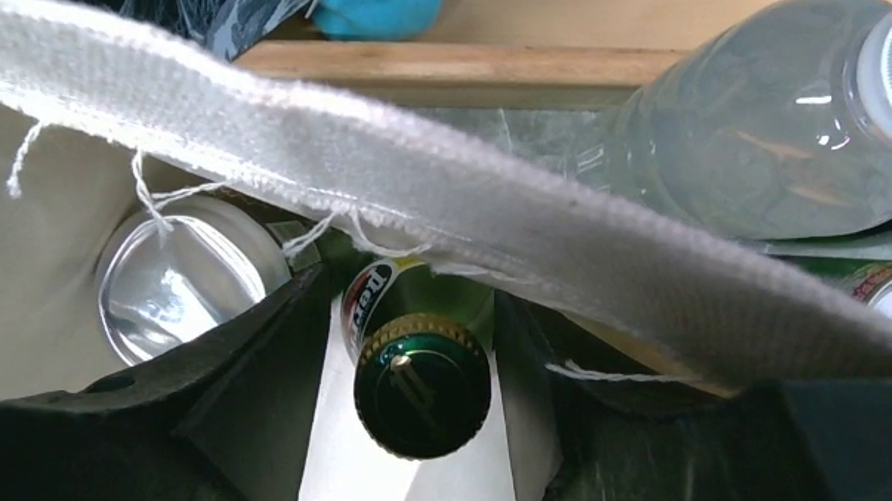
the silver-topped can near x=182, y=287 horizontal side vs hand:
Left
